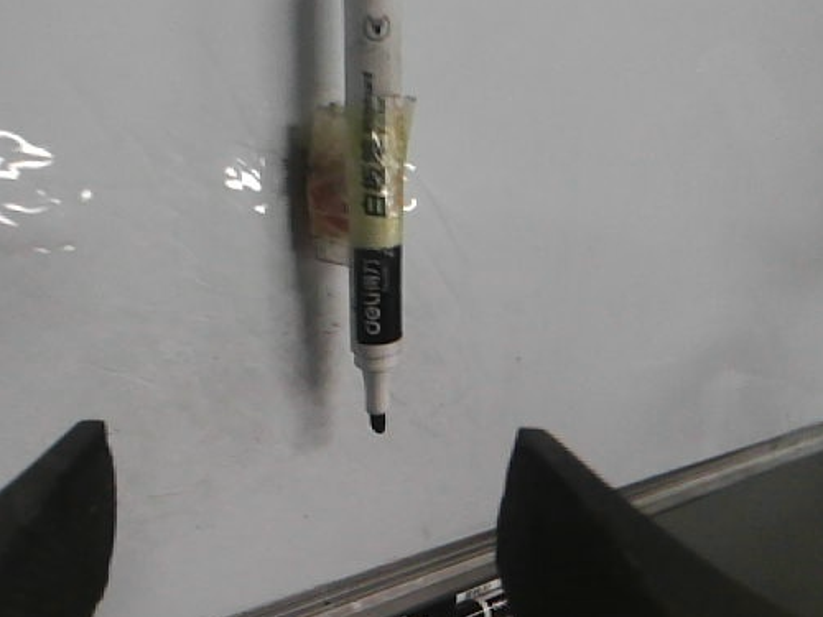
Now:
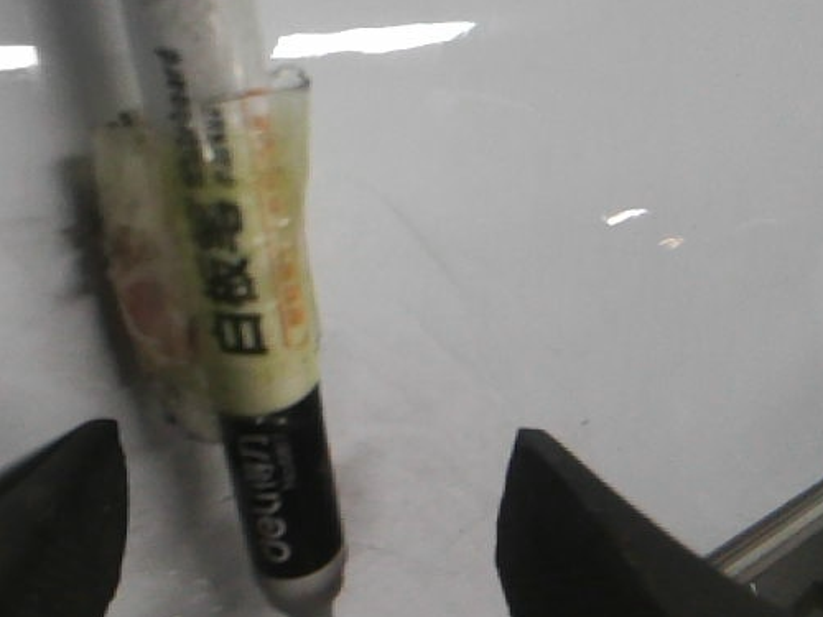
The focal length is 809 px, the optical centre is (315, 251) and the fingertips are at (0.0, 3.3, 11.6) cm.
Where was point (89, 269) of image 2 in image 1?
[290, 182]
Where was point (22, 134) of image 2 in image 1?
[276, 110]
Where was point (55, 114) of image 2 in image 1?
[291, 104]
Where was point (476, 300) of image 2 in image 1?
[464, 257]
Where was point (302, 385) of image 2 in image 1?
[398, 238]
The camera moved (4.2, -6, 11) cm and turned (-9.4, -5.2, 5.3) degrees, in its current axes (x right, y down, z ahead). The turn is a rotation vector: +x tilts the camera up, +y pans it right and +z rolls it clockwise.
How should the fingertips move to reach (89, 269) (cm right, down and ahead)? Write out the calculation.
Match in image 1: (290, 182)
Lens distortion: small
Without the rotation = (290, 182) rotated by (9.4, 5.2, -5.3) degrees = (351, 44)
Disparity in x = 351 - 89 = 262 px
Pixels from centre = 351 - 315 = 36 px
Depth = (focal length · move right - pixels from centre · move ahead) / disparity = (809 · 4.2 - 36 · 11) / 262 = (3397.8 - 396) / 262 = 3001.8 / 262 = 11.5 cm
Right of the camera = (x - centre x) · depth / focal length = (89 - 315) · 11.5 / 809 = -3.2 cm
Down from the camera = (y - centre y) · depth / focal length = (269 - 251) · 11.5 / 809 = 0.3 cm
Offset = (right, down, depth) - fingertips = (-3.2, 0.3, 11.5) - (0.0, 3.3, 11.6) = (-3.2, -3.0, -0.1) cm
Would closing now pinch that exact spot? no
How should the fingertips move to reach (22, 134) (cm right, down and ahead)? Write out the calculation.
Match in image 1: (276, 110)
Lens distortion: small
Without the rotation = (276, 110) rotated by (9.4, 5.2, -5.3) degrees = (330, -31)
Disparity in x = 330 - 22 = 308 px
Pixels from centre = 330 - 315 = 15 px
Depth = (focal length · move right - pixels from centre · move ahead) / disparity = (809 · 4.2 - 15 · 11) / 308 = (3397.8 - 165) / 308 = 3232.8 / 308 = 10.5 cm
Right of the camera = (x - centre x) · depth / focal length = (22 - 315) · 10.5 / 809 = -3.8 cm
Down from the camera = (y - centre y) · depth / focal length = (134 - 251) · 10.5 / 809 = -1.5 cm
Offset = (right, down, depth) - fingertips = (-3.8, -1.5, 10.5) - (0.0, 3.3, 11.6) = (-3.8, -4.8, -1.1) cm
Would closing now pinch that exact spot? no
